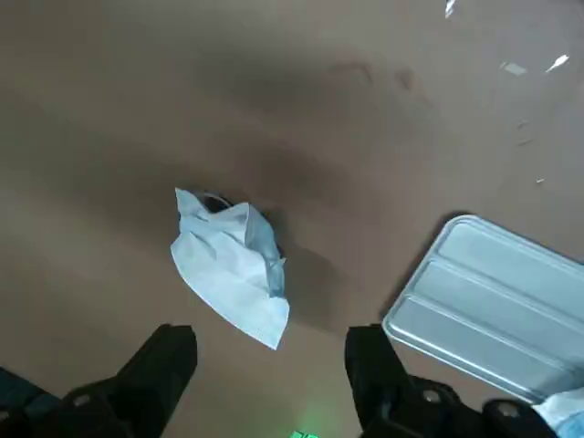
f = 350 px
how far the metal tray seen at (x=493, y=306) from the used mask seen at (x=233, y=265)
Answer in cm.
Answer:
24.5
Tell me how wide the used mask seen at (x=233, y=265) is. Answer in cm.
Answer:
10.4
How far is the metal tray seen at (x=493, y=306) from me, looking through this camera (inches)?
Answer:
12.7
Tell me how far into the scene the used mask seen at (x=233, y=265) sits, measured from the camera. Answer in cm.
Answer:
33.8
